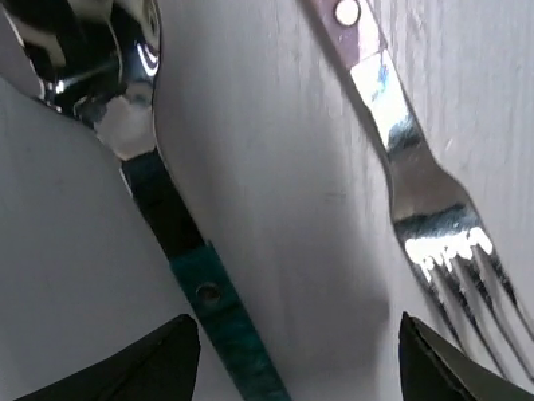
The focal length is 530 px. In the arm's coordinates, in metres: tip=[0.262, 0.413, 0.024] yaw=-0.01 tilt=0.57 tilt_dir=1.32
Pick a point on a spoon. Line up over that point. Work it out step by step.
Spoon: pixel (58, 11)
Spot straight below the gripper: (294, 314)
Error right in the picture ≈ -0.052 m
Error up in the picture ≈ 0.079 m
Picture right, in the arm's axes = (cos(yaw), sin(yaw)) = (cos(-0.01), sin(-0.01)) = (1.000, -0.010)
Picture up, in the arm's axes = (-sin(yaw), cos(yaw)) = (0.010, 1.000)
Move = error right × picture right + error up × picture up = -0.052 × (1.000, -0.010) + 0.079 × (0.010, 1.000) = (-0.051, 0.080) m
Target = tip + move = (0.262, 0.413) + (-0.051, 0.080) = (0.211, 0.493) m
Distance to move = √((-0.051)² + 0.080²) = 0.095 m
Lined up already (within 0.02 m)? 0.095 ≥ 0.02, so no
